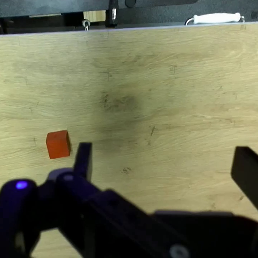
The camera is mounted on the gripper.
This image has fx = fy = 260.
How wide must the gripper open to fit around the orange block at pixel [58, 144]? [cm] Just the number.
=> 4.5
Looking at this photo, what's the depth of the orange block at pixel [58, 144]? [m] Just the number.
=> 0.507
